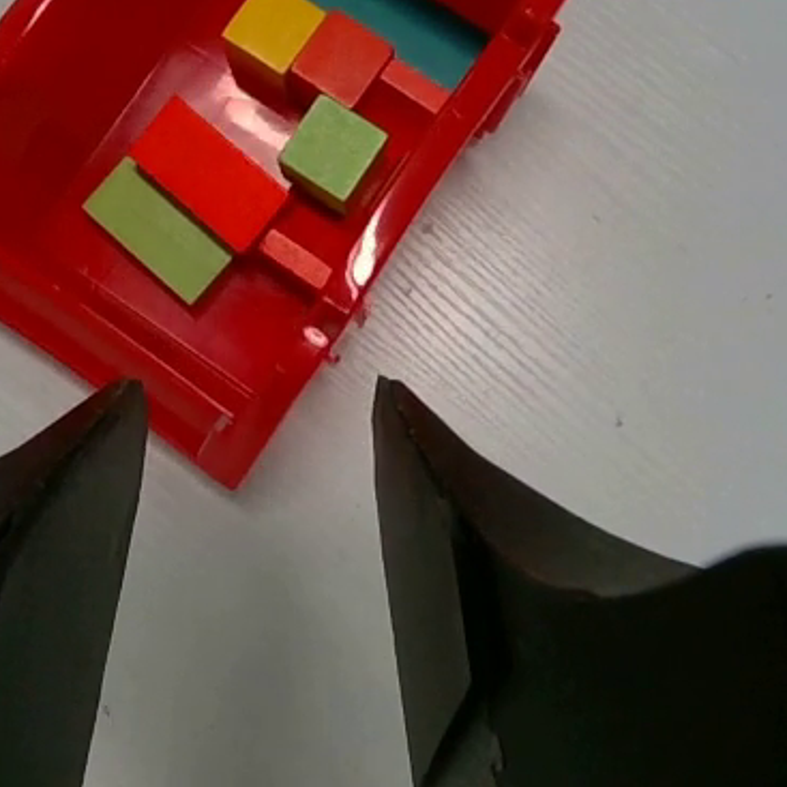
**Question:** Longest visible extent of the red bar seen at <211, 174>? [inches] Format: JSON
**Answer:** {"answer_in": 1.9}

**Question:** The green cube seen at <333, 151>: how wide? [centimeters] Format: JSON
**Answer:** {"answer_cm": 2.6}

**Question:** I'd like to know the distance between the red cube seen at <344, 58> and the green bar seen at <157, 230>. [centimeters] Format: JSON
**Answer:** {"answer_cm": 8.1}

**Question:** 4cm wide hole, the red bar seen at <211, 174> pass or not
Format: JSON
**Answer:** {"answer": true}

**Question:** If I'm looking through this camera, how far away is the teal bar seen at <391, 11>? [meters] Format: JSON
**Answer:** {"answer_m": 0.276}

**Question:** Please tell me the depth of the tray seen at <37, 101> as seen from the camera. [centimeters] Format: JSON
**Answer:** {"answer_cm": 24.1}

